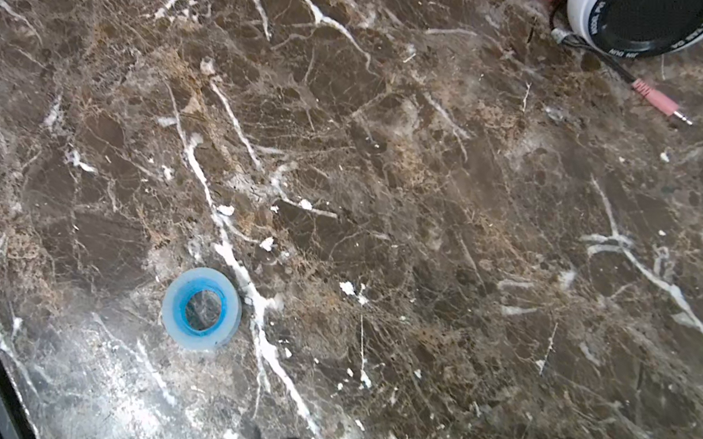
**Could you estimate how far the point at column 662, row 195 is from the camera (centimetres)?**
Somewhere near 32.5cm.

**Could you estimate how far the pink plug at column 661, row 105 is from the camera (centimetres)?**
Somewhere near 34.3cm.

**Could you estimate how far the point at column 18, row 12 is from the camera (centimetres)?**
Somewhere near 29.9cm.

